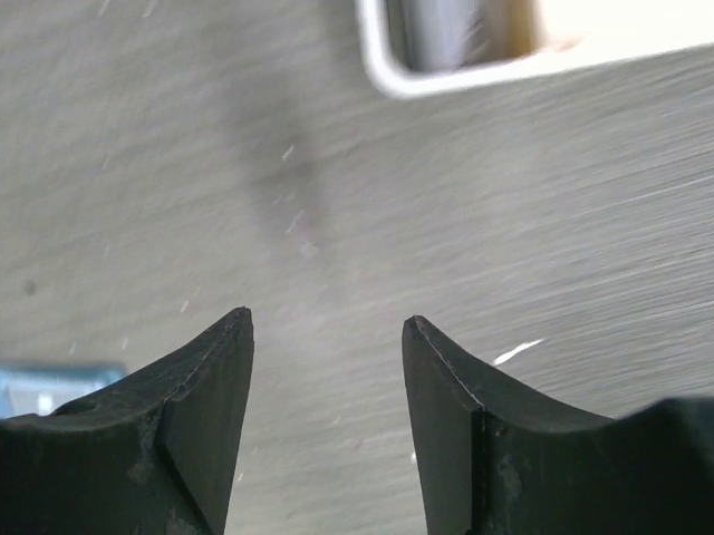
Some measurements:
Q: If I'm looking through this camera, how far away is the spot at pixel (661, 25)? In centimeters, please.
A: 22 centimeters
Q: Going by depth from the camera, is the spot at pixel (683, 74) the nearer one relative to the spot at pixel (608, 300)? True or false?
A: true
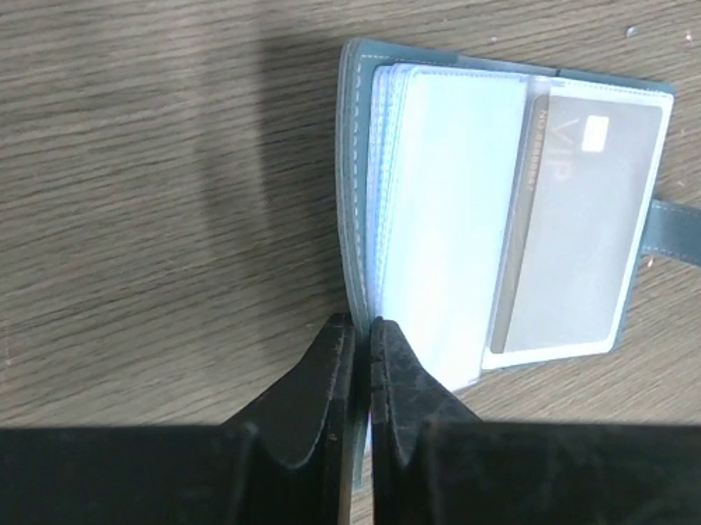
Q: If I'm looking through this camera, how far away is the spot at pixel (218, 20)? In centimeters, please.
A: 14 centimeters
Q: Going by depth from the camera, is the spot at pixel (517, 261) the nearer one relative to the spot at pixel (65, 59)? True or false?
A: false
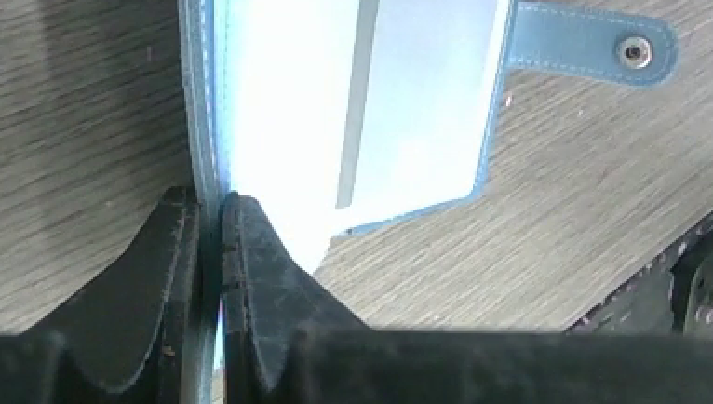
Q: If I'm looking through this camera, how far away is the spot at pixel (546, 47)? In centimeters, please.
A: 24 centimeters
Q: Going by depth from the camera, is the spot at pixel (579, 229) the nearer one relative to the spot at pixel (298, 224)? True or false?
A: false
